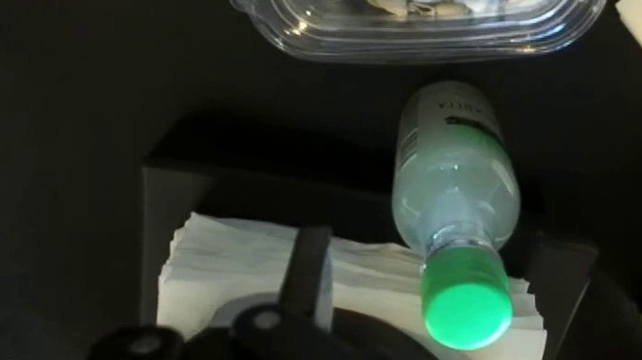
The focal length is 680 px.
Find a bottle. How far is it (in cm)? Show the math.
Location: (454, 200)
Opposite edges: (393, 215), (517, 215)
Apparent span = 517 - 393 = 124 px
True span ≈ 4.3 cm
Depth = focal length · true span / apparent span = 680 · 4.3 / 124 = 23.6 cm
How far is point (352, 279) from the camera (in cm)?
29.5
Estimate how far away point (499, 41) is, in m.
0.258
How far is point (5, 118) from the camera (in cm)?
35.3
